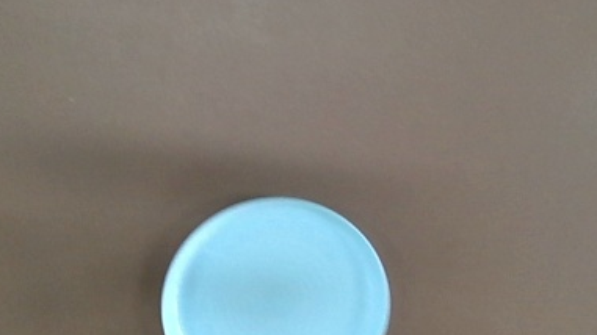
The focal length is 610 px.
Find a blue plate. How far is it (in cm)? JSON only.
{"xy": [276, 290], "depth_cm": 50.6}
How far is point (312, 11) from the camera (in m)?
0.462
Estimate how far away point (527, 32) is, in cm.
47.9
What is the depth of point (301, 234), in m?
0.497
